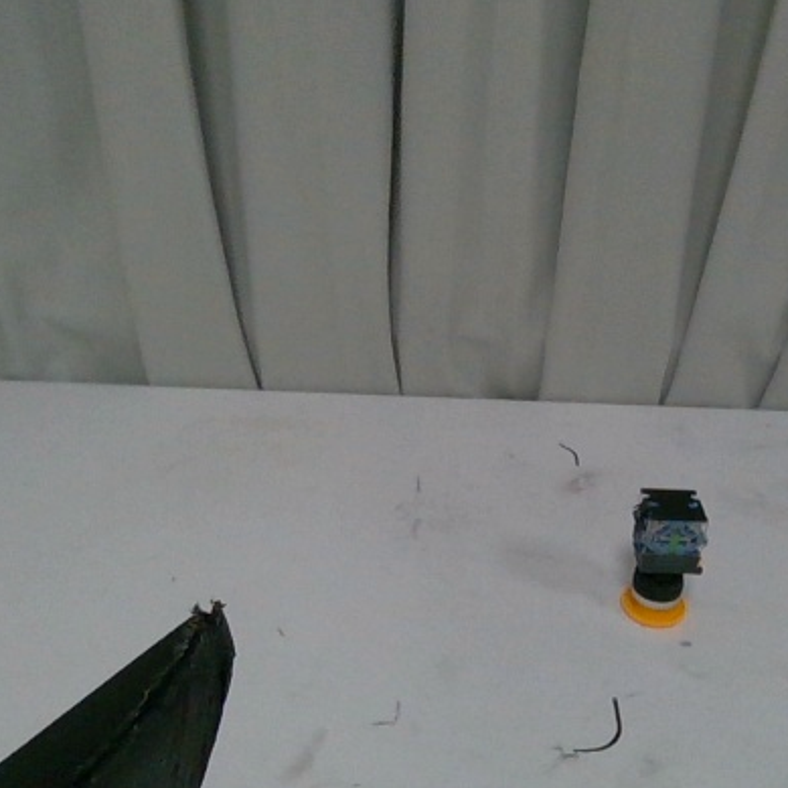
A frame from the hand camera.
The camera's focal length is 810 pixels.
> Please report the left/right offset of the yellow button located at <665, 556> from the gripper. Report lengths in m.
0.097 meters to the right
> Forward distance along the gripper's axis, fingertips to the yellow button located at <665, 556> (m)?
0.280 meters
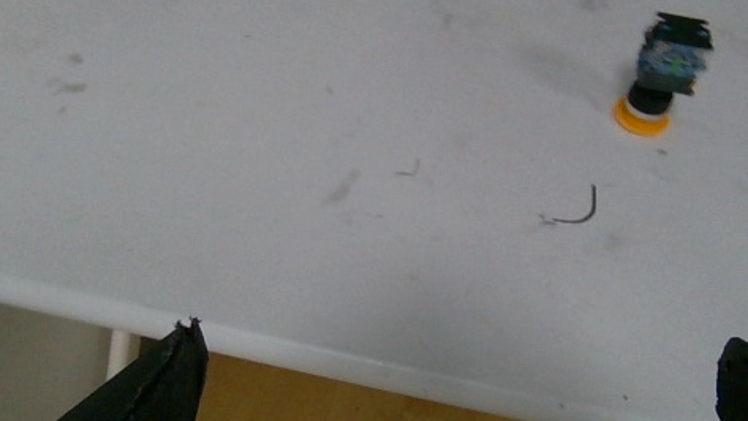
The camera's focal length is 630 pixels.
> Please report the left/right offset of the yellow button located at <658, 79> from the gripper. Report lengths in m.
0.159 meters to the right
> Forward distance along the gripper's axis, fingertips to the yellow button located at <658, 79> (m)?
0.306 meters
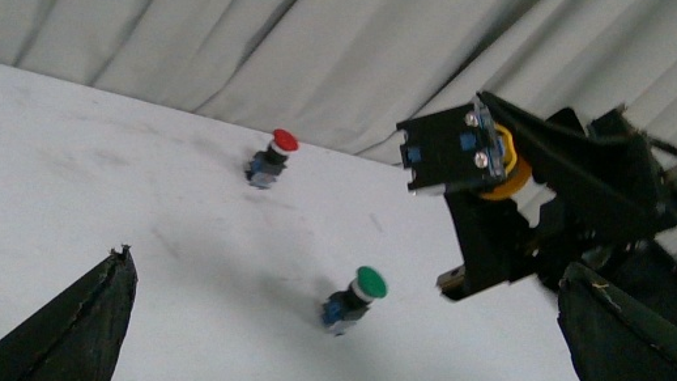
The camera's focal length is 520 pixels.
> Please report the left/right offset of the held yellow button located at <488, 159> from the gripper. Report lengths in m.
0.065 meters to the right
> Forward distance along the gripper's axis, fingertips to the held yellow button located at <488, 159> (m)?
0.092 meters
